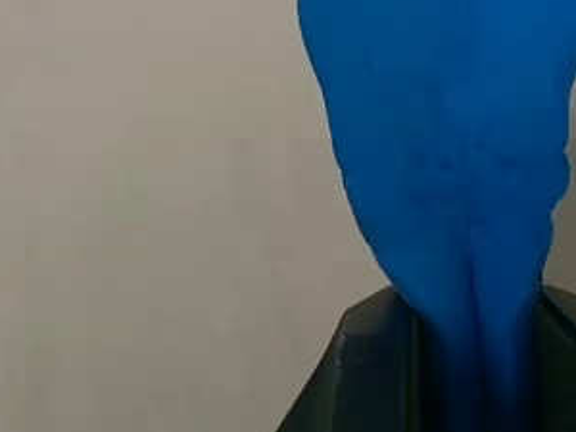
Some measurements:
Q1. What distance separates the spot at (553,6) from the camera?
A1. 8.9 cm

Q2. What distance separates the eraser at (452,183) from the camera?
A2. 8.8 cm

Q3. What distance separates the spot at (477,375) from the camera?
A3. 8.4 cm

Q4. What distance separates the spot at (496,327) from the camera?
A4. 8.4 cm

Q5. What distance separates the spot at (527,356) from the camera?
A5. 8.4 cm

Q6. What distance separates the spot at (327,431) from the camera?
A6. 6.7 cm

